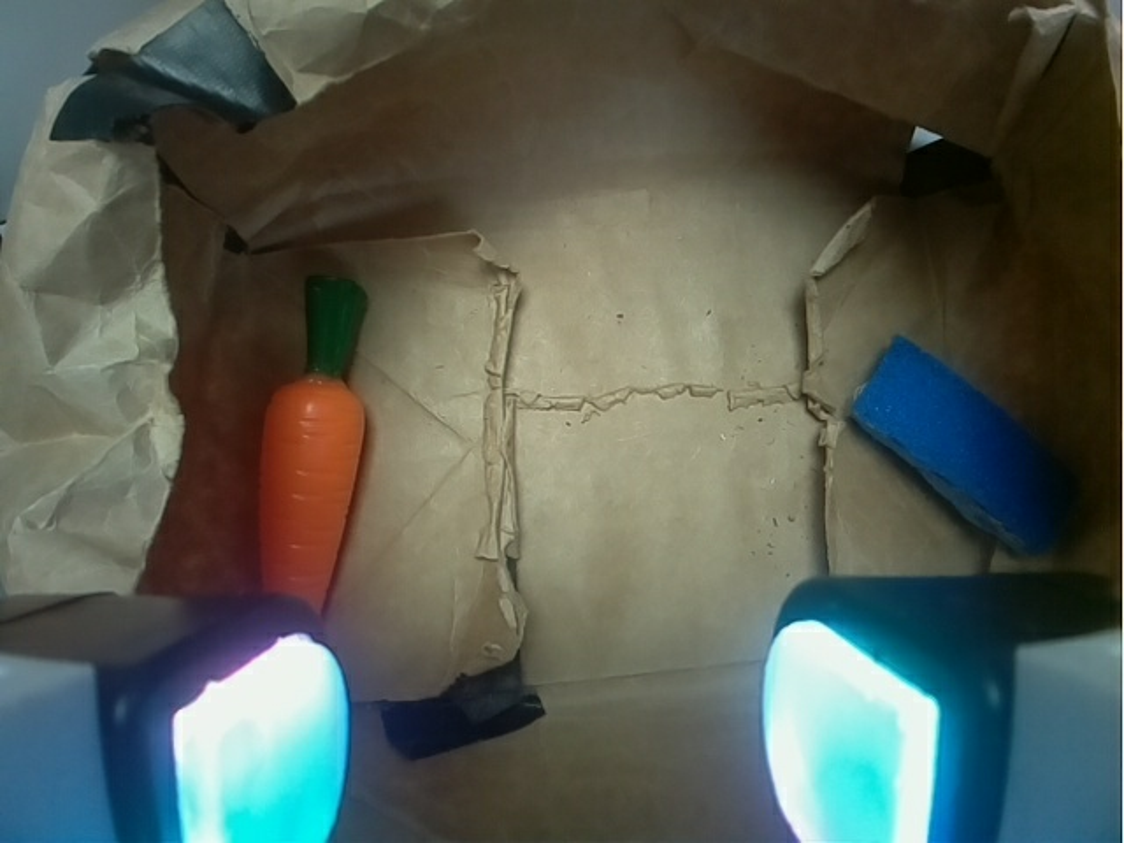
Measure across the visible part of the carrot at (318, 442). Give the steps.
Actual span ≈ 2.9 cm
Opposite edges: (264, 433), (360, 449)
Span in the image = √((360 - 264)² + (449 - 433)²) = 97 px
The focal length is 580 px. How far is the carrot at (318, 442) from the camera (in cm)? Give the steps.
Distance from the camera = focal length · actual span / span in the image = 580 · 2.9 / 97 = 17.3 cm
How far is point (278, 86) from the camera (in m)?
0.106
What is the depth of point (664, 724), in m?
0.182
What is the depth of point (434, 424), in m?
0.197
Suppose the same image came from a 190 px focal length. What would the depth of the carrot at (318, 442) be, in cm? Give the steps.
Distance from the camera = focal length · actual span / span in the image = 190 · 2.9 / 97 = 5.7 cm
